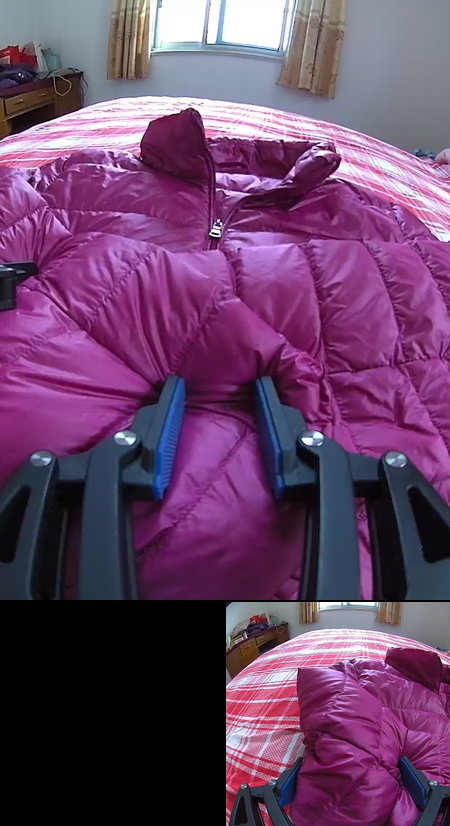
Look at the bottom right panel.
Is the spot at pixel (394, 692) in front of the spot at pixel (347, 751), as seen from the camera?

No.

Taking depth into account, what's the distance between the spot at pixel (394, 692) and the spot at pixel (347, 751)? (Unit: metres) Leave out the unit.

0.103

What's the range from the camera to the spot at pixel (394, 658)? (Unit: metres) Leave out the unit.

0.179

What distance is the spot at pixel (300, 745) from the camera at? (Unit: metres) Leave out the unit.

0.122

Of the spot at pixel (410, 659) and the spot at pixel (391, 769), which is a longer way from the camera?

spot at pixel (410, 659)

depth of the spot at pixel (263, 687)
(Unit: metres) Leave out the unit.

0.218

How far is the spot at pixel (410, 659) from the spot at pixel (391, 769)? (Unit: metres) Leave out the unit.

0.180

